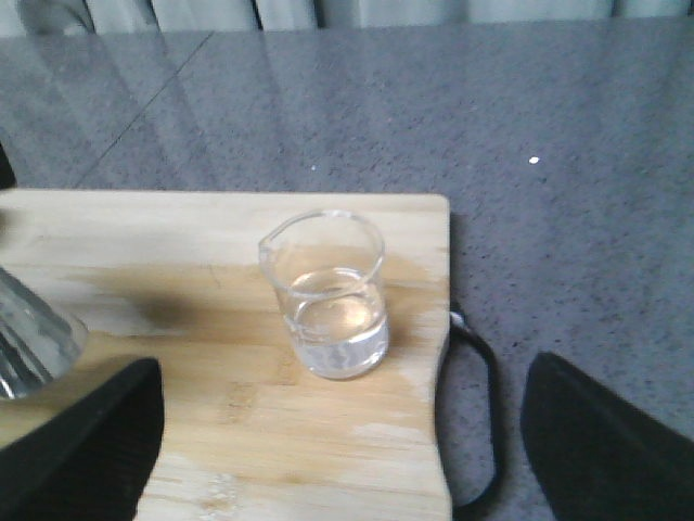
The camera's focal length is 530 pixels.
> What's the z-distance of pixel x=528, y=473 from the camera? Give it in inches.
8.3
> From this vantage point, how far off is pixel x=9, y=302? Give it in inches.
8.0
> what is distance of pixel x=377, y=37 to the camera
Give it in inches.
21.3
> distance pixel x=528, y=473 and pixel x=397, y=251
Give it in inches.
4.9
